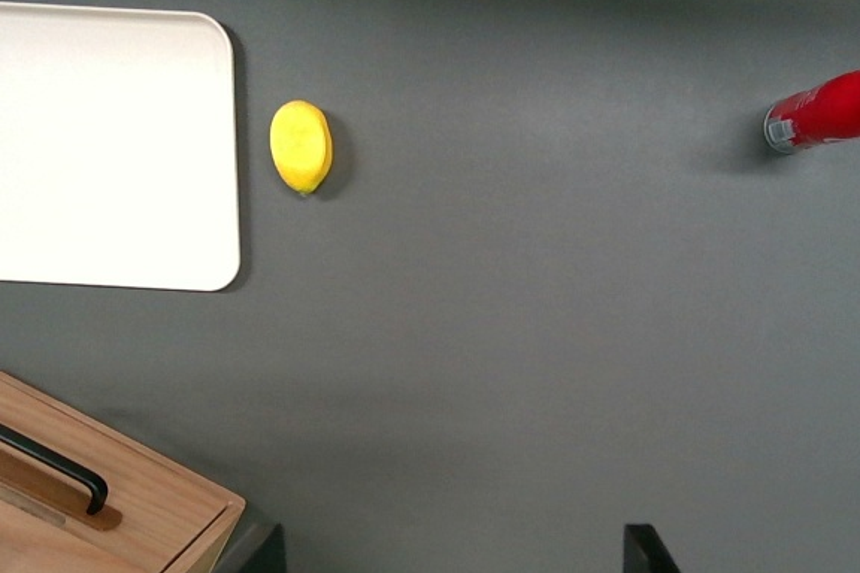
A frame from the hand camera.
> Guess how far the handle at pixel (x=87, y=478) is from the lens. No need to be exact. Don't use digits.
Fifty-two centimetres
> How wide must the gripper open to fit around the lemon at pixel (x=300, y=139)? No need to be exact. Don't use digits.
Six centimetres
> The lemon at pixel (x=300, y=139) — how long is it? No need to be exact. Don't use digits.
Nine centimetres
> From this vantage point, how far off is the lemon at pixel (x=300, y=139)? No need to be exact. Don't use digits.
Fifty-four centimetres
